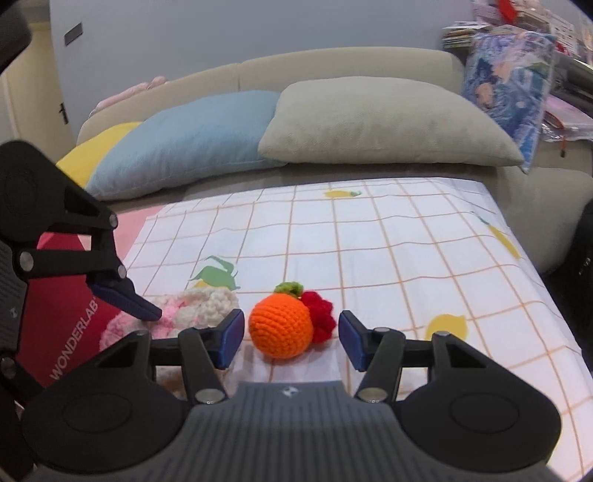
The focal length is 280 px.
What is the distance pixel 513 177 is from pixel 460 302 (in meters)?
0.414

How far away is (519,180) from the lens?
0.400 metres

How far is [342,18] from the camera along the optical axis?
2.962 feet

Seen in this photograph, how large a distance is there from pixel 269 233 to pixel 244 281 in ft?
0.242

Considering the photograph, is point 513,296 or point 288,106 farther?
point 288,106

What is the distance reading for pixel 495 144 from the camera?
0.342 meters

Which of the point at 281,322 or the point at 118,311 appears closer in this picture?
the point at 281,322

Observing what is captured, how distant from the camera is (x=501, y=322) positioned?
0.516ft

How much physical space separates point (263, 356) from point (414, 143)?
35.8 cm

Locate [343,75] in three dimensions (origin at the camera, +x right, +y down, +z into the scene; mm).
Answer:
(197, -680, 914)

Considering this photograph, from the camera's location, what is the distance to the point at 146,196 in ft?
1.640

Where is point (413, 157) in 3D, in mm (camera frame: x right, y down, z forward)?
(184, -142, 380)

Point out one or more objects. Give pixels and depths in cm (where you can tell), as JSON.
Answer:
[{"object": "orange crochet ball", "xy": [280, 326], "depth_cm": 15.2}, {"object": "black backpack", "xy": [582, 240]}, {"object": "red box", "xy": [67, 333], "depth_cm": 12.4}, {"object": "cloth", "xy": [407, 259], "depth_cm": 23.4}]

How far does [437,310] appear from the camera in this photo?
7.21 inches

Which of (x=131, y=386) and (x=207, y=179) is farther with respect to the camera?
(x=207, y=179)

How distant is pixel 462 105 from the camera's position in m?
0.381

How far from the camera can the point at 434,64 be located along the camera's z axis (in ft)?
2.761

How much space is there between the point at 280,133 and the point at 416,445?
0.418m
